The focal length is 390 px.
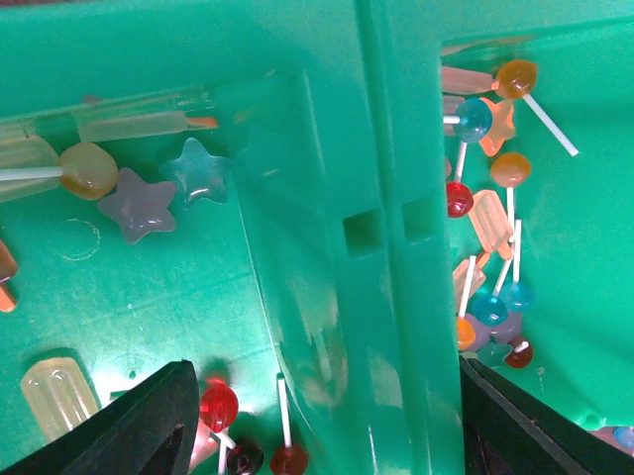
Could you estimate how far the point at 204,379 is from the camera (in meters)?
0.128

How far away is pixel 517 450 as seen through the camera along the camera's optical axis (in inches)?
2.48

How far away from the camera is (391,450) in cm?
7.6

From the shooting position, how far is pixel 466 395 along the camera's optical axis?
3.26 inches

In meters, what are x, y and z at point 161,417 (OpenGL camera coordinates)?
(-0.031, -0.034, -0.074)

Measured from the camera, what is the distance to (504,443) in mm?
67

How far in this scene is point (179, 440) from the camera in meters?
0.083

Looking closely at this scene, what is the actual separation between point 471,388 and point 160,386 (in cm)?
6.2

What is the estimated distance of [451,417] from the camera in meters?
0.077

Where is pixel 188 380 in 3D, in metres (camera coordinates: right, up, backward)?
(-0.030, -0.032, -0.089)

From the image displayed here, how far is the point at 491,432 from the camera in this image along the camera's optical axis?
7.2cm

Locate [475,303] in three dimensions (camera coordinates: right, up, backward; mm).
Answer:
(68, -28, -171)

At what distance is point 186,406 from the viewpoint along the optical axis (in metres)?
0.087
